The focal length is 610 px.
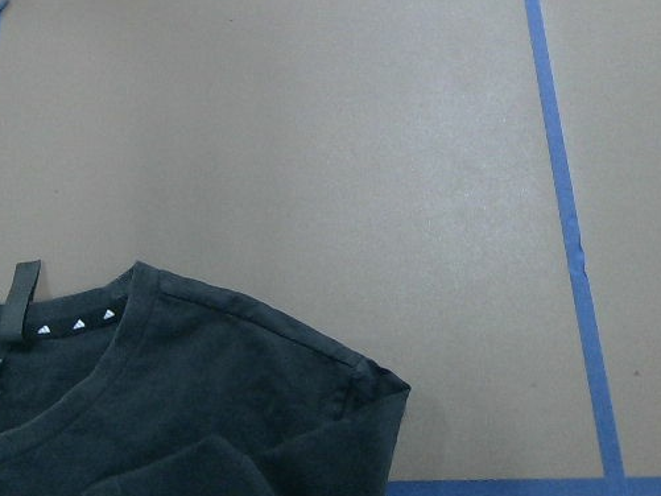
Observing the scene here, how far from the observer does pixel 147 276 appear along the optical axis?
0.36 metres

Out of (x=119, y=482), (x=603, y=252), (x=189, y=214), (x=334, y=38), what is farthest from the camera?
(x=334, y=38)

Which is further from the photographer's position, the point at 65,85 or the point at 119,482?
the point at 65,85

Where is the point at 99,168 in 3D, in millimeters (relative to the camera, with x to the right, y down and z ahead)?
(-155, -54, 406)

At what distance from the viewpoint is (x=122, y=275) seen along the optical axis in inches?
14.67

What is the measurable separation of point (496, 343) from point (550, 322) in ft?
0.11

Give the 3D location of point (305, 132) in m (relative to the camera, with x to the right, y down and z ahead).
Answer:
(-0.017, -0.077, 0.405)

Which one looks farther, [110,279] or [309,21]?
[309,21]

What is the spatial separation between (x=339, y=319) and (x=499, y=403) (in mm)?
98

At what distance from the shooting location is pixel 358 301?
358mm

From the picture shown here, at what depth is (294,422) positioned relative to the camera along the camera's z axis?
32.5 cm

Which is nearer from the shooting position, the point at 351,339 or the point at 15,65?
the point at 351,339

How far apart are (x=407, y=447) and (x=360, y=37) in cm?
27.8

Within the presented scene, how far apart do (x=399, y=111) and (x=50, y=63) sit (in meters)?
0.26

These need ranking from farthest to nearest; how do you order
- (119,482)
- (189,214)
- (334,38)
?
1. (334,38)
2. (189,214)
3. (119,482)

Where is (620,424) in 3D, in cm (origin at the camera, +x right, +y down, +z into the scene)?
(15.1, 9.2, 32.0)

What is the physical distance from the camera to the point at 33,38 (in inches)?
17.89

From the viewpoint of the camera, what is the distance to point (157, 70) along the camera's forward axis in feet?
1.43

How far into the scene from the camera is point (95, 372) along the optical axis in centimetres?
34.8

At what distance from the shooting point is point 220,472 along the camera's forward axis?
319 millimetres

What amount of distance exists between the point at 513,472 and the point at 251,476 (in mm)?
136

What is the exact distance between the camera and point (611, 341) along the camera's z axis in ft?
1.11

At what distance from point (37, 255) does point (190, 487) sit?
7.01 inches
